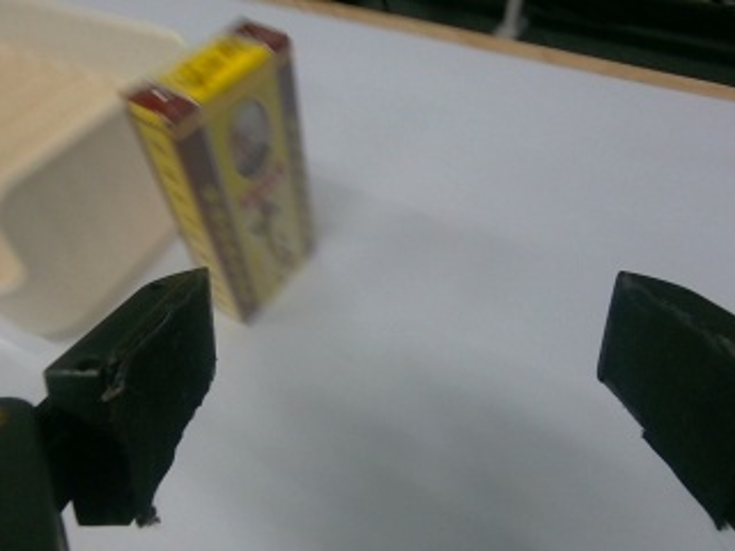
Prompt: distance the surface at (88, 76) and the surface at (520, 33)
Response: Approximately 1591mm

Prompt: Depth reading at the surface at (302, 214)?
Response: Approximately 243mm

Prompt: Estimate the distance from the camera to the surface at (106, 382).
Response: Approximately 62mm

